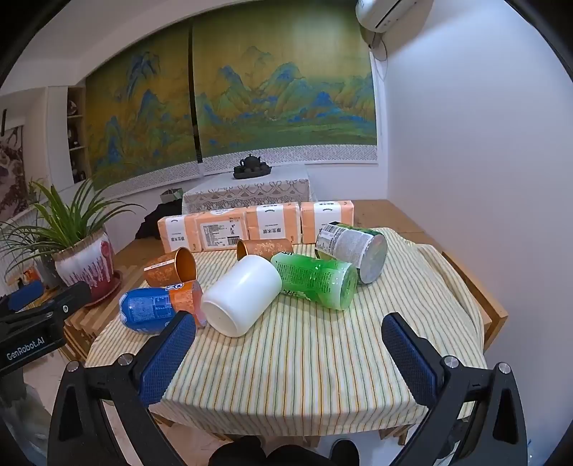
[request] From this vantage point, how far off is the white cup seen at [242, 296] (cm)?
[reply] 24.8
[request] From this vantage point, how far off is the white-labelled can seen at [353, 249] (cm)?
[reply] 31.0
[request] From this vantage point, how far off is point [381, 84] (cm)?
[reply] 132.4
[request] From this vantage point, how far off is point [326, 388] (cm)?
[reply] 19.4
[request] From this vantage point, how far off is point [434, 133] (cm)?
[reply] 89.9
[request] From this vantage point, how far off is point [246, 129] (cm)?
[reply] 157.6
